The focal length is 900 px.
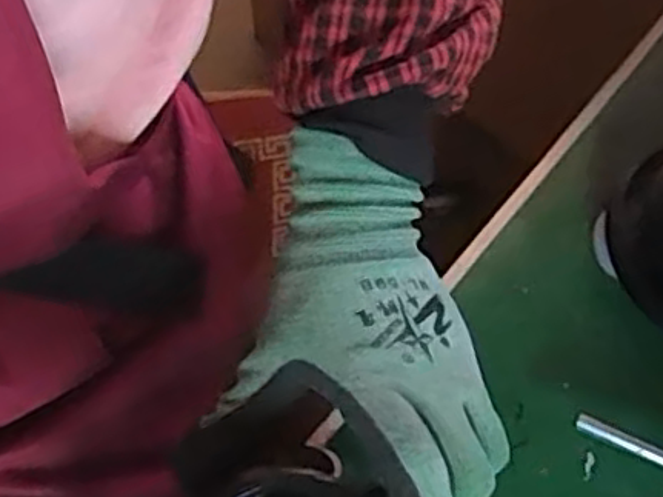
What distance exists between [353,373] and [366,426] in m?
0.022

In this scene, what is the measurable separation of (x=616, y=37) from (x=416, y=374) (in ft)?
1.788

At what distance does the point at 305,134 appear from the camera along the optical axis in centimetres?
38.7

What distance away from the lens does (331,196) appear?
0.380 meters

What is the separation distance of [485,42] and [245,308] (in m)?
0.230

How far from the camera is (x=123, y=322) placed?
17.51 inches

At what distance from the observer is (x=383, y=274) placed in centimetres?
37.6

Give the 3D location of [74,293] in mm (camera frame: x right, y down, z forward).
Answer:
(-126, 22, 441)

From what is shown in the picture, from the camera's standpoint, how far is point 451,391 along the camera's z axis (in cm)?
36.5

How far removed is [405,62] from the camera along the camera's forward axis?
366 millimetres

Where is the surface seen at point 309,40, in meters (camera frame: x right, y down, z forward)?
(-0.009, -0.089, 0.381)

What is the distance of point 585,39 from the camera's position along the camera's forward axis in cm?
81.6

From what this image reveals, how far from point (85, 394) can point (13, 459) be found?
0.153ft

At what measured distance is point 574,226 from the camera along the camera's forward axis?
1.966 ft

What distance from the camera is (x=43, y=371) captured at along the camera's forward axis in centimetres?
43.2

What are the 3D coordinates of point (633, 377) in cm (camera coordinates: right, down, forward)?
(18.7, 8.0, 55.4)
